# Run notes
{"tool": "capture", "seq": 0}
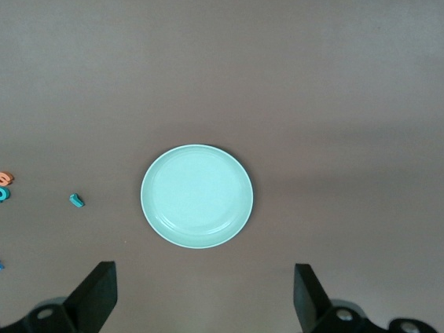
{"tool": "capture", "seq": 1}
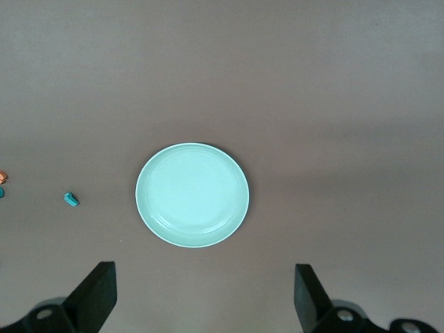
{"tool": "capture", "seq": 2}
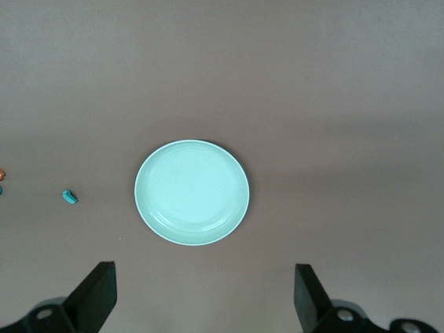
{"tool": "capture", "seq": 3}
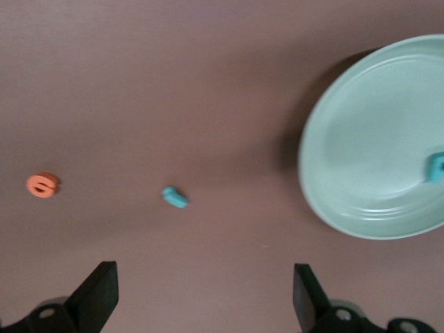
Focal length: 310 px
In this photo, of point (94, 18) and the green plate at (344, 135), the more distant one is the green plate at (344, 135).
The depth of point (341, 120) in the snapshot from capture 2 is 512 mm.
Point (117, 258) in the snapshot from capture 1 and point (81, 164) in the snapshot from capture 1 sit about 199 mm from each other.
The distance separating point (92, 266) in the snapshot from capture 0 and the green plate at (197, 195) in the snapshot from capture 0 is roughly 262 mm.
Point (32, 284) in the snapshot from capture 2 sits 619 mm from the camera.
